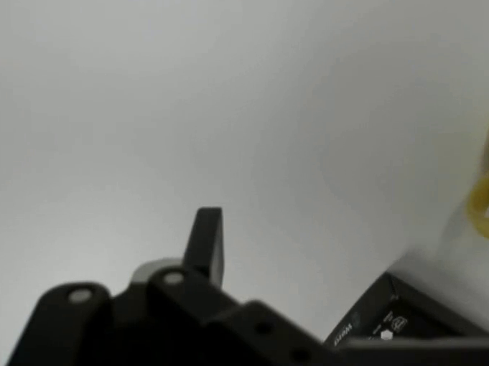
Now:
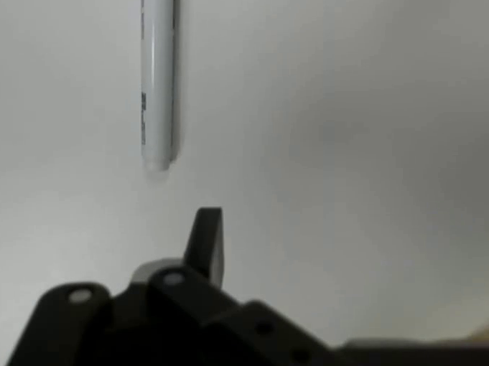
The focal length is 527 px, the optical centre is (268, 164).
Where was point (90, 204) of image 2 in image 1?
[170, 28]
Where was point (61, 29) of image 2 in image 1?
out of view
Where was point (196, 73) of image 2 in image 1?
out of view
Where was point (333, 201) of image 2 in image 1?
out of view
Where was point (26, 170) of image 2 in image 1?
[111, 9]
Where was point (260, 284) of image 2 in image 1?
[326, 70]
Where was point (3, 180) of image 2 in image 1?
[94, 23]
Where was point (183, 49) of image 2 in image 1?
out of view
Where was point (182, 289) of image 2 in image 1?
on the gripper
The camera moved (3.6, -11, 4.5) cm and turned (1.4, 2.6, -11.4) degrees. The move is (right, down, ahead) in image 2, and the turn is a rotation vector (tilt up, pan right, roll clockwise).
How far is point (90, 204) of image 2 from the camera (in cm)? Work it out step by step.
Match in image 1: (170, 28)
Lens distortion: small
Without the rotation = (170, 28) rotated by (-1.4, -2.6, 11.4) degrees = (174, 21)
Parallax in y = 21 − 204 = -183 px
Pixels from centre = 21 − 164 = -143 px
Depth = (focal length × move down − pixels from centre × move ahead) / parallax = (527 × (-11) − (-143) × 4.5) / (-183) = (-5797 − (-643.5)) / (-183) = -5153.5 / (-183) = 28.2 cm
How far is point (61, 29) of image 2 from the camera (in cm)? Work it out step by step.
Match in image 1: out of view, so can't triangulate
Estimated depth ≈ 25.6 cm
